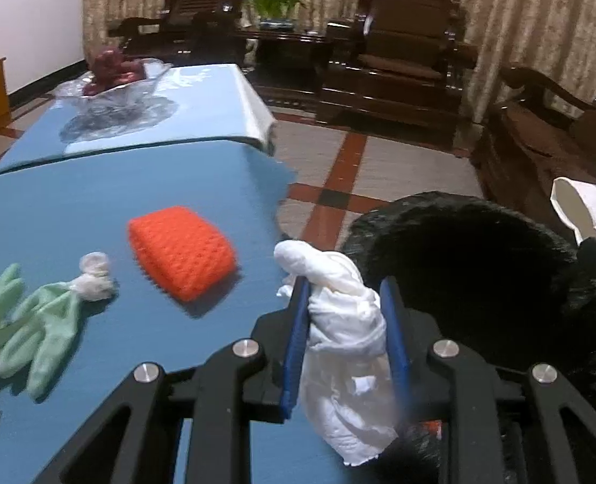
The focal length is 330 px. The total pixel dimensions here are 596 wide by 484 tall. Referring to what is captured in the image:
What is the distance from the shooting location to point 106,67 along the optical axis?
50.3 centimetres

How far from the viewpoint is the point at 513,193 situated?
1008mm

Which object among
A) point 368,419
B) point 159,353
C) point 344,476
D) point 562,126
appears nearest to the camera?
point 368,419

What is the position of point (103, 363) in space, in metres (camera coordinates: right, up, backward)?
(-0.163, -0.103, -0.226)

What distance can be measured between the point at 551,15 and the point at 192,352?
114.14 inches

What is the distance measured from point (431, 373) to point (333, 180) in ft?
4.427

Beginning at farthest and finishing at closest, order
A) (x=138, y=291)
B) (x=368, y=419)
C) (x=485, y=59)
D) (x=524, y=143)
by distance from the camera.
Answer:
(x=485, y=59), (x=524, y=143), (x=138, y=291), (x=368, y=419)

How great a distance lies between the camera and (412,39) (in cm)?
180.3

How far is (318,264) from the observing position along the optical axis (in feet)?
0.392

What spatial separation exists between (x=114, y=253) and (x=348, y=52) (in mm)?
1723

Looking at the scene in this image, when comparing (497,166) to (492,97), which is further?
(492,97)

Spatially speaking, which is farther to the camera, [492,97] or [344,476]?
[492,97]

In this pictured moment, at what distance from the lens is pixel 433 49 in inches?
70.35

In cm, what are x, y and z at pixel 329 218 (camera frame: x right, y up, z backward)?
(11.5, 8.4, -118.9)

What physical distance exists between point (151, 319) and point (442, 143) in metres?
1.835

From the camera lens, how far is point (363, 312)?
0.102 meters

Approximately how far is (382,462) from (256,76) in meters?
2.370

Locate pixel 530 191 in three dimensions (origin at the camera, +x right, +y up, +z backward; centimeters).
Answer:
(74.7, 14.9, -86.9)

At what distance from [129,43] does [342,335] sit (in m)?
2.681

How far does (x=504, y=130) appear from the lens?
3.801ft

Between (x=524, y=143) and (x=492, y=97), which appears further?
(x=492, y=97)

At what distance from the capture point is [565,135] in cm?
113.0

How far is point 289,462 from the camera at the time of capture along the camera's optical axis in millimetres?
184
